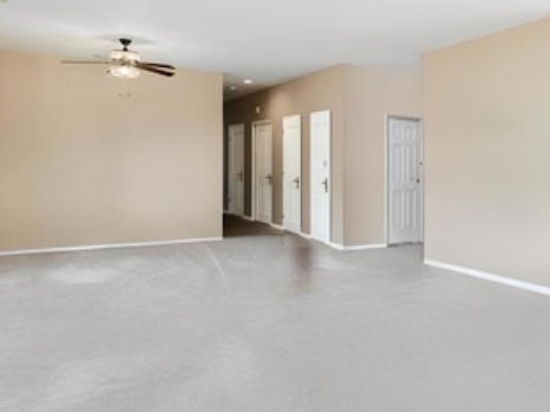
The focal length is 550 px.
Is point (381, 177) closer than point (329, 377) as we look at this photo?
No

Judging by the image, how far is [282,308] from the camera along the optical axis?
4.70 meters

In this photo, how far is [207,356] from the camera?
3.61 metres

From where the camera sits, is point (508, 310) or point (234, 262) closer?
point (508, 310)

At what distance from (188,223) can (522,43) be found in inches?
221

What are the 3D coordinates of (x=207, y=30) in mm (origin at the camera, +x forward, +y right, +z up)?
(6173, -671, 1878)

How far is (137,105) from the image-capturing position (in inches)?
334

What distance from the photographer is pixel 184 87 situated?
873 centimetres

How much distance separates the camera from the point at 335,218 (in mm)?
7978

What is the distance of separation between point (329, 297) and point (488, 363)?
6.58 feet

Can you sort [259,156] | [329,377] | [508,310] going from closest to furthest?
[329,377] → [508,310] → [259,156]

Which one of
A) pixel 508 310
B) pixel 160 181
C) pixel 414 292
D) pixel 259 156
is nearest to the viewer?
pixel 508 310

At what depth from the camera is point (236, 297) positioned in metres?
5.15

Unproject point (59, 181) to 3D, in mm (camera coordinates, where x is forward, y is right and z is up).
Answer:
(8167, -2830, 327)

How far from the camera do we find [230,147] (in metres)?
13.1

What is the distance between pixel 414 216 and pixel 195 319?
4.74 meters

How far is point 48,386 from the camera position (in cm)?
327

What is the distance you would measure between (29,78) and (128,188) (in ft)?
6.05

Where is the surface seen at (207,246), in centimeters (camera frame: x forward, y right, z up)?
(827, -91, -60)

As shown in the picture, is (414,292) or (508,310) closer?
(508,310)

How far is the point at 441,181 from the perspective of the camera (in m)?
6.26

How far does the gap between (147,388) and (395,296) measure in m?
2.56

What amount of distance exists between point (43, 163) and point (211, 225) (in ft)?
7.90
